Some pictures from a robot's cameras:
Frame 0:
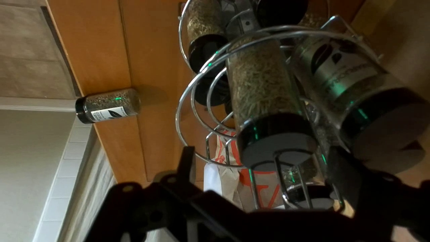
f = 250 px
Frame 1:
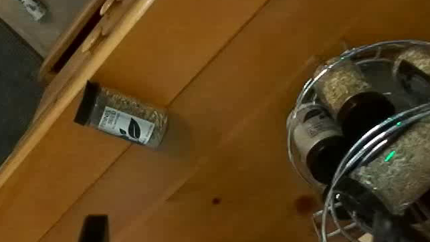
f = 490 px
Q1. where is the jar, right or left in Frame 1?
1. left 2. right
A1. 1.

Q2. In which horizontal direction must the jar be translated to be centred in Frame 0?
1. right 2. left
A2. 1.

